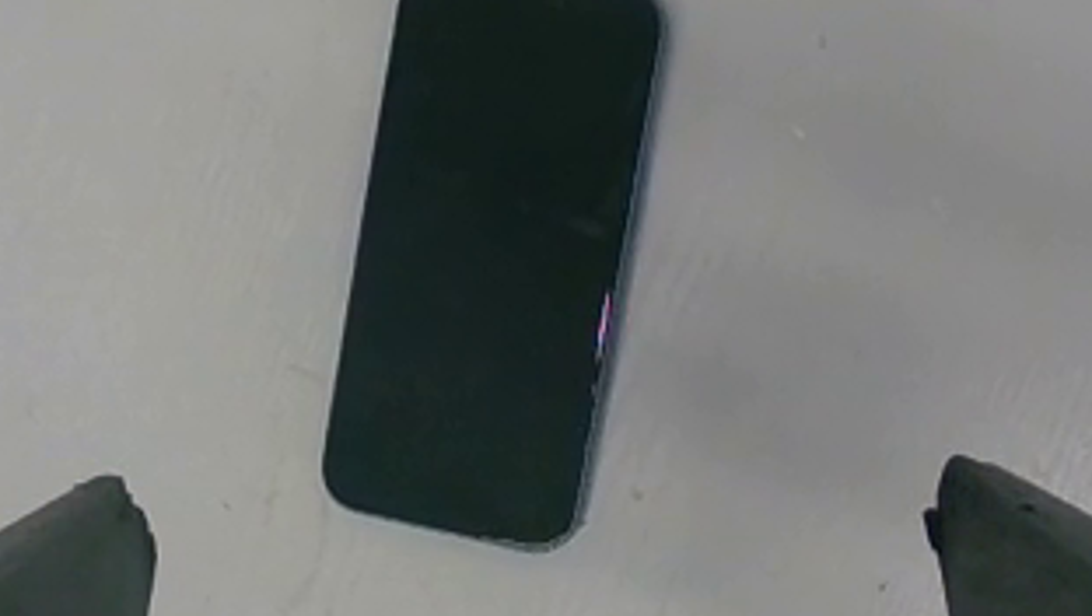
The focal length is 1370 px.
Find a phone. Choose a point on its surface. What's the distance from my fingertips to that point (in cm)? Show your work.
Where the fingertips would meet: pixel (541, 499), depth ≈ 14.9 cm
Phone: pixel (495, 250), depth ≈ 35.0 cm
Forward = object depth − fingertip depth = 35.0 − 14.9 = 20.1 cm
Right of the fingertips ≈ -1.4 cm
Down from the fingertips ≈ -4.0 cm
Total distance = √(forward² + right² + down²) = √(20.1² + (-1.4)² + (-4.0)²) = 20.5 cm
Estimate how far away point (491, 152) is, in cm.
34.9
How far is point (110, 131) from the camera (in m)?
0.380
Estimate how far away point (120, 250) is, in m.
0.379
